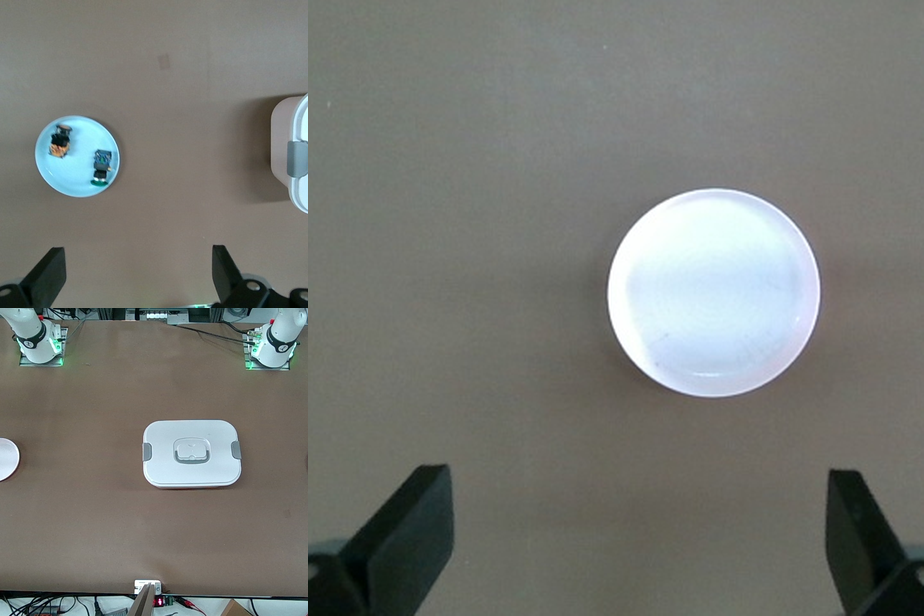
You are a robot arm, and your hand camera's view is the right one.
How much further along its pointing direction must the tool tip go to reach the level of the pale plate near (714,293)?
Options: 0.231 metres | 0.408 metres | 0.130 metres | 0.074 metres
0.408 metres
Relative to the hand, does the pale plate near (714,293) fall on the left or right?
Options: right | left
right
